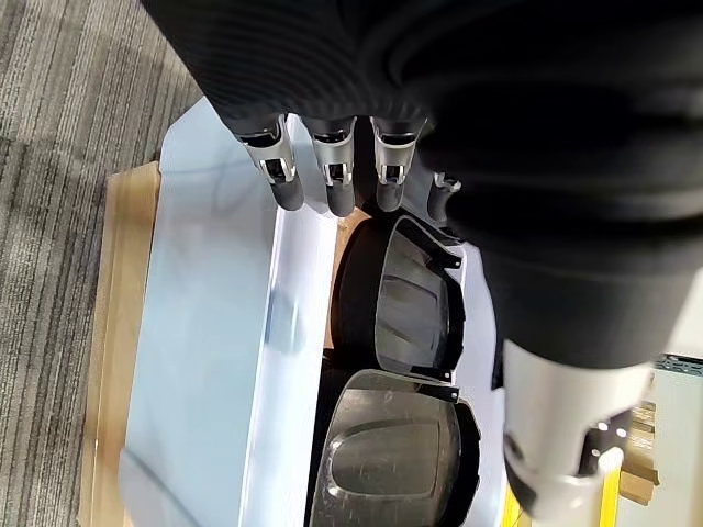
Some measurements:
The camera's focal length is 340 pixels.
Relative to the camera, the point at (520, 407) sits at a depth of 8 centimetres.
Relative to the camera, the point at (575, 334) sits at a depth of 6 centimetres.
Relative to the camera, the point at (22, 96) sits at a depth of 40 centimetres.
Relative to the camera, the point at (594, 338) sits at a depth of 6 centimetres.
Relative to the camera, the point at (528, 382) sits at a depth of 7 centimetres.
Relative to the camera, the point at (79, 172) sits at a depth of 44 centimetres.
